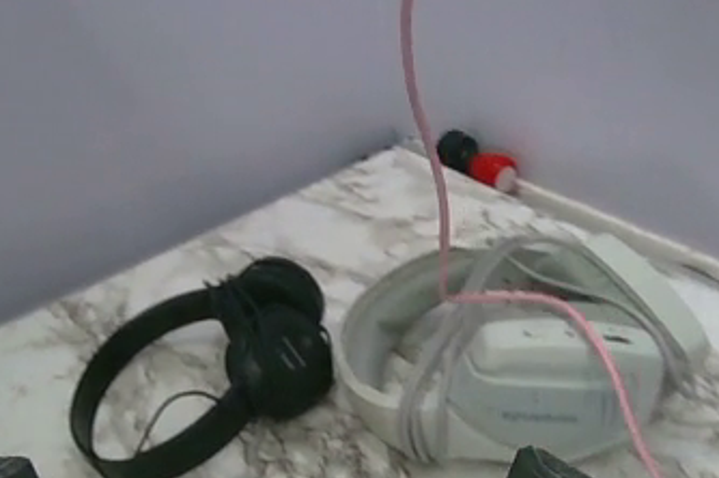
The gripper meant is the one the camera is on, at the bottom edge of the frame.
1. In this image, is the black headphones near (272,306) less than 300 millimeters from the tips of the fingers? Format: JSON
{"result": false}
